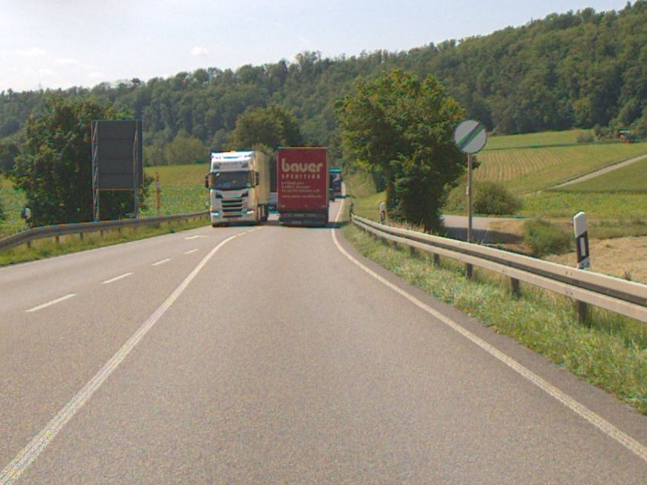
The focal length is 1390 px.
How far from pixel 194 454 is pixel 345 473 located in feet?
3.41

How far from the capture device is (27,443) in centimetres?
870

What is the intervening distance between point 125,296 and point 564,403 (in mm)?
11844

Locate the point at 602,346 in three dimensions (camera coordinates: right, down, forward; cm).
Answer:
(248, 88, 1243)

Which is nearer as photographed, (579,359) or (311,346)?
(579,359)

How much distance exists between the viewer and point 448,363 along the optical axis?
12.6 m

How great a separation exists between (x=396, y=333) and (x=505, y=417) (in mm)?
5716

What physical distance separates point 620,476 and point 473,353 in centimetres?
585

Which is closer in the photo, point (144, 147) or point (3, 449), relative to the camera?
point (3, 449)

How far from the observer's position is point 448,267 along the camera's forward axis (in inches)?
1020

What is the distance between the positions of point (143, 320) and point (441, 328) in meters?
3.73

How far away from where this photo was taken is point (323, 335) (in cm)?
1504

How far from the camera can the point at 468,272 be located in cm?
2261

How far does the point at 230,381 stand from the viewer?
11.4 meters

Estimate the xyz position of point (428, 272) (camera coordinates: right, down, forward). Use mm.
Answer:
(1839, 500, 24598)

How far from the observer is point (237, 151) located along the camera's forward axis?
7938 cm

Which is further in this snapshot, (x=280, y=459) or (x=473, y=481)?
(x=280, y=459)

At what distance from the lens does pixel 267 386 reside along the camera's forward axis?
36.1ft

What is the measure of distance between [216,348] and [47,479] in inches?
246

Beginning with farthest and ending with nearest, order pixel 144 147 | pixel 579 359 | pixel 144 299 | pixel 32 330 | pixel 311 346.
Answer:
pixel 144 147 > pixel 144 299 > pixel 32 330 > pixel 311 346 > pixel 579 359

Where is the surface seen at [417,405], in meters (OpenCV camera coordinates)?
(0.68, 1.12, 10.10)

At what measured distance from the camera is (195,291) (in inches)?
869

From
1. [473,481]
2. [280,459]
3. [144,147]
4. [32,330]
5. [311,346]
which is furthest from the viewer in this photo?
[144,147]
